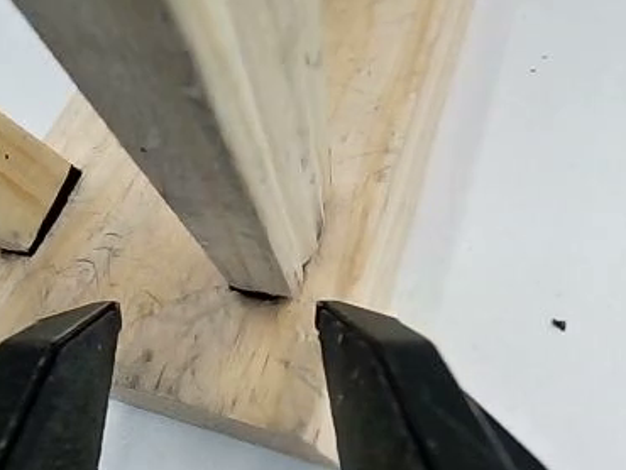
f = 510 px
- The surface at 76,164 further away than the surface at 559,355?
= yes
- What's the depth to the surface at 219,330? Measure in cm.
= 12.6
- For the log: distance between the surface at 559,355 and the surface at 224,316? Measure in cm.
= 8.3
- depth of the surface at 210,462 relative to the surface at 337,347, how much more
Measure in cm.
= 4.6
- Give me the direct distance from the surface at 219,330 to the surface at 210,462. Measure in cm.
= 4.0
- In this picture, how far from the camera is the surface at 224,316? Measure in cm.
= 12.8
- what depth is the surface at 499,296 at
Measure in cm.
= 14.8
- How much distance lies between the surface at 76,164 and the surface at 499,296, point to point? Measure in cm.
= 14.8
